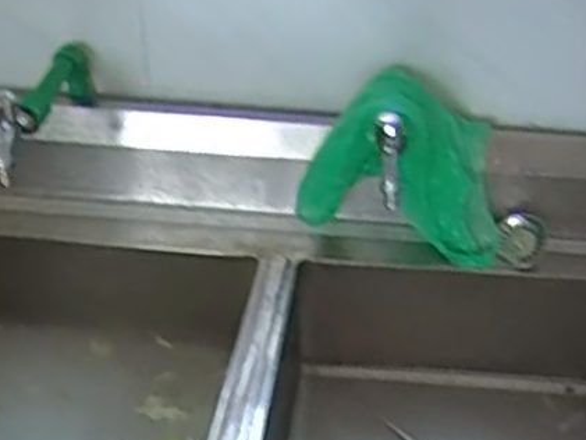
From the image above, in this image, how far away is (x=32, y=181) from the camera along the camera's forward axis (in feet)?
3.890

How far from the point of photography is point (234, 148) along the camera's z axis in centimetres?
114.7

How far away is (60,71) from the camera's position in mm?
1085

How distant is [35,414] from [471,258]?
22.36 inches

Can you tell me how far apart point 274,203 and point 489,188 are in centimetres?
28.4

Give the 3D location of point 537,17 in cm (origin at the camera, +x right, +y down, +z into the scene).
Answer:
(30.1, -24.9, 107.7)

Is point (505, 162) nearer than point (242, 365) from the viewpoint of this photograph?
No

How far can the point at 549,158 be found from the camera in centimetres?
108.1

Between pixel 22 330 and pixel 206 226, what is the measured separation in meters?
0.286

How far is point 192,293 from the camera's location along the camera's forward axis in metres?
1.160

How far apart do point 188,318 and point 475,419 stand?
404mm

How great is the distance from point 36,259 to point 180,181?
8.33 inches

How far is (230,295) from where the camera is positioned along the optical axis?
3.770 feet

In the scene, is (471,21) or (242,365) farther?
(471,21)

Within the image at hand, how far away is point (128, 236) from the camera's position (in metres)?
1.162

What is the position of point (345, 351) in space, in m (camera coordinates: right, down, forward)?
(0.071, 0.178, 1.185)

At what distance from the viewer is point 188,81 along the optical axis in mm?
1175

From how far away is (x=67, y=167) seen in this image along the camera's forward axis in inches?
46.16

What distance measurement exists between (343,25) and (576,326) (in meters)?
0.490

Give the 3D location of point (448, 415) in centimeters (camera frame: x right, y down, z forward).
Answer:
(20.6, 25.9, 114.4)

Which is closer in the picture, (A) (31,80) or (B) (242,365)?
(B) (242,365)
